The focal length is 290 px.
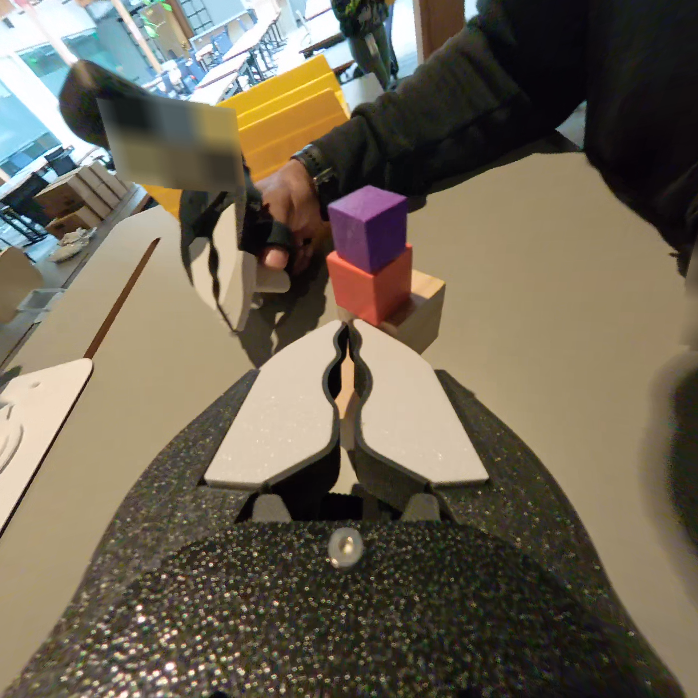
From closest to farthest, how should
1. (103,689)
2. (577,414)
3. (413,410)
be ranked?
(103,689)
(413,410)
(577,414)

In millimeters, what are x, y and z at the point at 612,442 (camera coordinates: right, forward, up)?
(138, 153, -49)

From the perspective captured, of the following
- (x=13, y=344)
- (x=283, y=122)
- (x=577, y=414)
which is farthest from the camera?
(x=13, y=344)

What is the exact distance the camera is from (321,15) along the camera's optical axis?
14.419 ft

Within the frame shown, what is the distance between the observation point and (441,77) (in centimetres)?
28.1

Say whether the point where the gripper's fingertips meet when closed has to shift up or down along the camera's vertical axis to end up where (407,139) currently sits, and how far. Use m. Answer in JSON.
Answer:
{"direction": "up", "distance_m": 0.200}

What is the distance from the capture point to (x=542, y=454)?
16.0 centimetres

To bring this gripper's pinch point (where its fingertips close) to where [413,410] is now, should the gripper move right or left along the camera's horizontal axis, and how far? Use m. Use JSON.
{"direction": "right", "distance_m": 0.018}

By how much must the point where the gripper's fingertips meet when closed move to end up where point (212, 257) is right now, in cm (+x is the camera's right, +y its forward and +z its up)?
(-10.6, 8.5, 6.2)

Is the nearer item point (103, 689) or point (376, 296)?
point (103, 689)

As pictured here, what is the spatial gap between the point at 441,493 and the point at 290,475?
0.033 metres

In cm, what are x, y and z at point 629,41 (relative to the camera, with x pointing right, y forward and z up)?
(18.4, 19.2, 20.2)

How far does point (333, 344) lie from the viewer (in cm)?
11.0

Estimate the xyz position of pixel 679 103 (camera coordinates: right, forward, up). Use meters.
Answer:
(0.199, 0.176, 0.148)

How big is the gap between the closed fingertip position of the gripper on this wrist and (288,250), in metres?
0.130

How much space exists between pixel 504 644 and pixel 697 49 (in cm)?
28.6

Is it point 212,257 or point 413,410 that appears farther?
point 212,257

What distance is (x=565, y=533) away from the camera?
0.184 feet

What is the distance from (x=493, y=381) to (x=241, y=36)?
24.316ft

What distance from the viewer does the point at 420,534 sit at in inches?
2.04

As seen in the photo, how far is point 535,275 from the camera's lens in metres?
0.227

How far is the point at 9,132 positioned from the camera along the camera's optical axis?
4777 mm

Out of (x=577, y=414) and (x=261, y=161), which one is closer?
(x=577, y=414)

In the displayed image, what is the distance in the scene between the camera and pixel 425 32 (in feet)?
4.004

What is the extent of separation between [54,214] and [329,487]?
307.9 centimetres

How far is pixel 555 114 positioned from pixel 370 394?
39.1cm

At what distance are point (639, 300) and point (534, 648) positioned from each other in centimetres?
23.4
